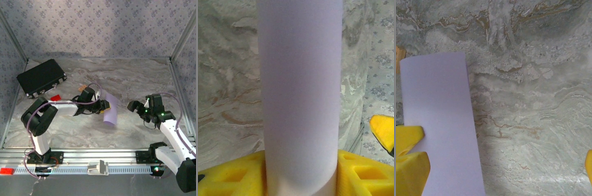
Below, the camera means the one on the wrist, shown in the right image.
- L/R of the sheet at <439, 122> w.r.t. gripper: Left.
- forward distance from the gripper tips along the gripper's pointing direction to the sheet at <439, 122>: 3.5 inches.
